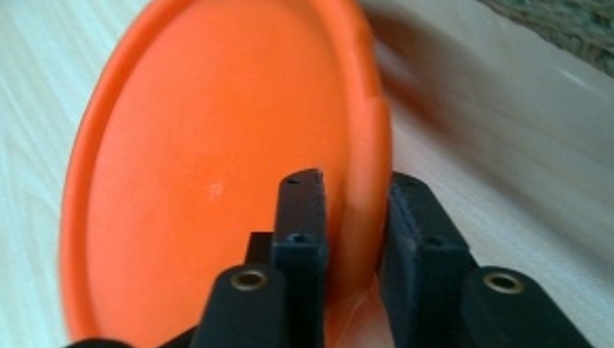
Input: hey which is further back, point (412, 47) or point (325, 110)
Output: point (412, 47)
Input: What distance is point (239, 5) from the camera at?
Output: approx. 15.6 cm
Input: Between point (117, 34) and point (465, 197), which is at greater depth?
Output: point (117, 34)
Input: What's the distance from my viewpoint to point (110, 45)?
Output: approx. 22.3 cm
